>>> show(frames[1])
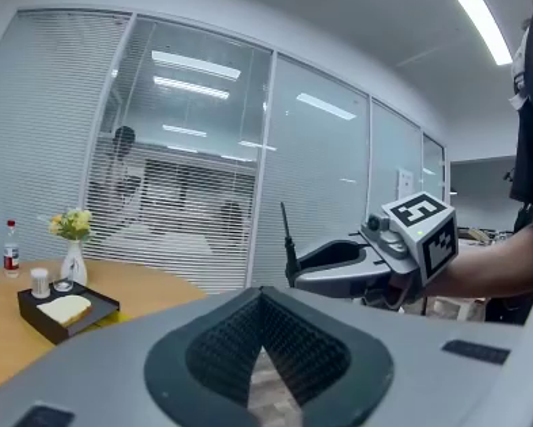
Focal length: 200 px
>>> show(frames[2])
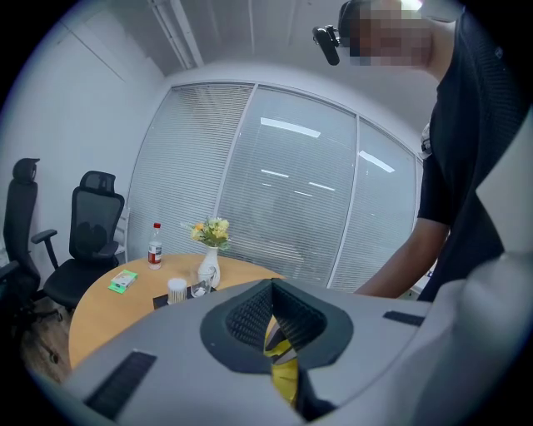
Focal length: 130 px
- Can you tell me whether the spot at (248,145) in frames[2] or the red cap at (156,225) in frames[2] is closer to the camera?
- The red cap at (156,225) in frames[2] is closest.
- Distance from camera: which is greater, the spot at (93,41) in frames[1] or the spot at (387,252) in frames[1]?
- That would be the spot at (93,41) in frames[1].
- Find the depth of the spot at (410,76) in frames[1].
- Around 2.120 m.
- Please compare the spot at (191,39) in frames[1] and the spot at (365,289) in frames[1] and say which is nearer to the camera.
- The spot at (365,289) in frames[1] is closer to the camera.
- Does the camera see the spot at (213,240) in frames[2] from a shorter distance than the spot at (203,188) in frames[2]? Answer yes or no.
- yes
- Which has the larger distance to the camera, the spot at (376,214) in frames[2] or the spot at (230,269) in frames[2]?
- The more distant is the spot at (376,214) in frames[2].
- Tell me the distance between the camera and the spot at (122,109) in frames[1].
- Depth: 0.986 m.
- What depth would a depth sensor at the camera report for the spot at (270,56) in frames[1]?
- 1.319 m.
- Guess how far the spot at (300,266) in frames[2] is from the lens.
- The spot at (300,266) in frames[2] sits about 0.997 m away.
